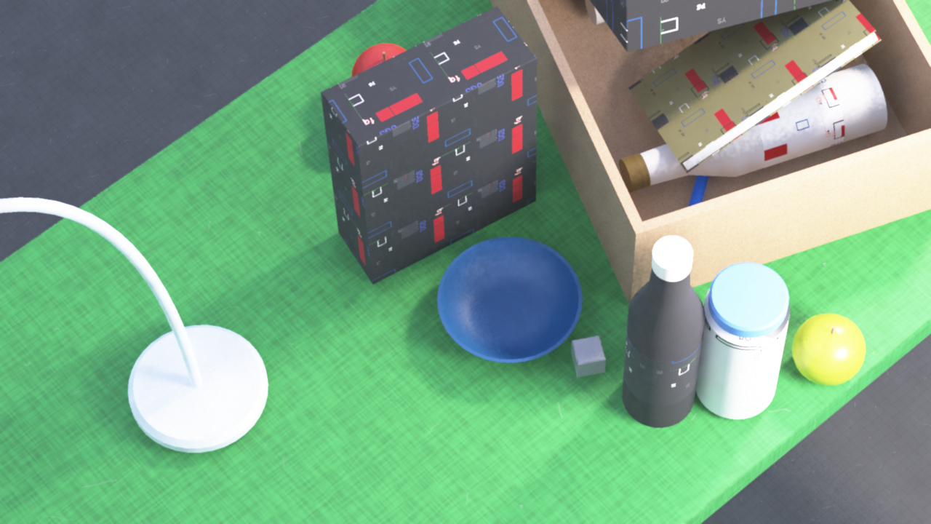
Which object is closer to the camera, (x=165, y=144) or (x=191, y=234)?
(x=191, y=234)

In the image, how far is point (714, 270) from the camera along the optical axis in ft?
6.703

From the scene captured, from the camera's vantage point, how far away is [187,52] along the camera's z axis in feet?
9.686

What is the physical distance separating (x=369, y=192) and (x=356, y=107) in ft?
0.259

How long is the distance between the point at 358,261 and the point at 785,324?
39.1cm

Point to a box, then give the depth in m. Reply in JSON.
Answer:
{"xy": [433, 143], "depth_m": 1.934}

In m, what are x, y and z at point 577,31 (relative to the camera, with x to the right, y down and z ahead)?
(0.101, -0.208, 2.189)

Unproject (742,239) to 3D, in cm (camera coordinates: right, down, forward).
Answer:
(23.1, -1.9, 201.4)

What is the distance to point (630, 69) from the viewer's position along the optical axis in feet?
7.109

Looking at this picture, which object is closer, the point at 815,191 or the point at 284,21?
the point at 815,191

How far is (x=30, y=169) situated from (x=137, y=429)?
0.940m

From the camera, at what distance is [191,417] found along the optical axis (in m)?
1.982

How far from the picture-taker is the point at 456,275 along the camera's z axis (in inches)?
80.42

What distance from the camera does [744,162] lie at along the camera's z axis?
2.064m

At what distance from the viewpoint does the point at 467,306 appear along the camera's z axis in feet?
6.703

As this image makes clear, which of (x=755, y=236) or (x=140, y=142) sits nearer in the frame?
(x=755, y=236)

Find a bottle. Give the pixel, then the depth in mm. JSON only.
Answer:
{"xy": [780, 134], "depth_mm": 2062}

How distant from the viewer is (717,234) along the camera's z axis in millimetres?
1992
